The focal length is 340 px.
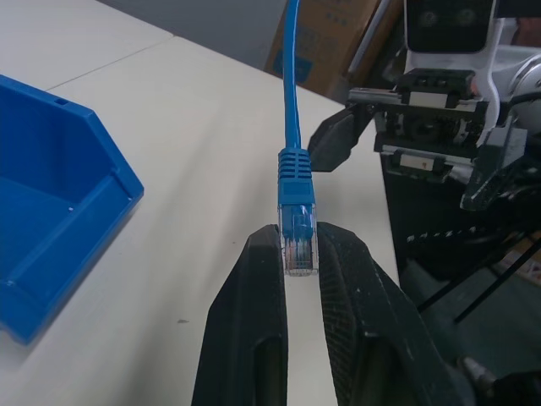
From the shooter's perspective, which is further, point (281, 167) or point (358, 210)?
point (358, 210)

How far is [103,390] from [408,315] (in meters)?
0.170

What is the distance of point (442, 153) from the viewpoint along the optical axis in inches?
7.55

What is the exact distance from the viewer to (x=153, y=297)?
21.4 cm

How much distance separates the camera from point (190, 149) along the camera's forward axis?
35.4 cm

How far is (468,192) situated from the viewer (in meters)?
0.163

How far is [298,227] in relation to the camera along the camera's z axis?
96 millimetres

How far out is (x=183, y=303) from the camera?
8.59 inches

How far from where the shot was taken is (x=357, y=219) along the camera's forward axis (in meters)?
0.353

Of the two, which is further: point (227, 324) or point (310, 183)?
point (310, 183)

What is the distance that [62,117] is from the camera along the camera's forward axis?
0.200 metres

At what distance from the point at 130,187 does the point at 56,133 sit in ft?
0.185

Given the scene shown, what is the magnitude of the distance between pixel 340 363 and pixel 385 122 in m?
0.167

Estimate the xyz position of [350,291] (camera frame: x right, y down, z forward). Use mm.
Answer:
(16, 17, 66)

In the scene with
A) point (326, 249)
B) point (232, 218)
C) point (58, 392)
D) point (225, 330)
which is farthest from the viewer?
point (232, 218)

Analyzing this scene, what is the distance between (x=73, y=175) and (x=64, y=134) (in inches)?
1.16

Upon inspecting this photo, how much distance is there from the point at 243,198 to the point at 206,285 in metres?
0.111

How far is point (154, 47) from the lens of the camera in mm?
530

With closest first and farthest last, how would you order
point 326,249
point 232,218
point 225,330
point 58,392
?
point 225,330, point 326,249, point 58,392, point 232,218

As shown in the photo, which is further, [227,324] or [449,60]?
[449,60]

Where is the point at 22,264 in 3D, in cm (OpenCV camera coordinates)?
(-11.0, 2.7, 14.6)

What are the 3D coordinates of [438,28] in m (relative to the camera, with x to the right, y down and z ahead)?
(0.092, -0.097, 0.182)

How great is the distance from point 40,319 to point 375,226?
0.989 feet
